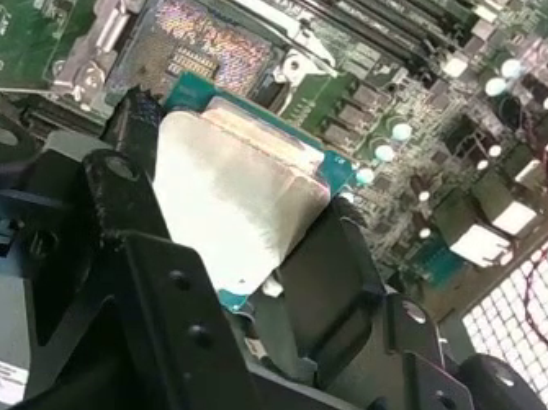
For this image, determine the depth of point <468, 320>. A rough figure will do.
31 cm or so.
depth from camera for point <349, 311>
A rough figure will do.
Estimated at 13 cm.
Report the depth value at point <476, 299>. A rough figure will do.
Maybe 31 cm.
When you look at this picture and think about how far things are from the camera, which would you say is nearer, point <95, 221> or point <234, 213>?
It's point <95, 221>.
